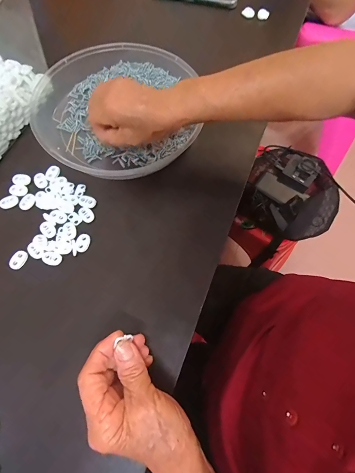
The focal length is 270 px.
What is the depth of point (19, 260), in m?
0.308
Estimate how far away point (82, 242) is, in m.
0.318
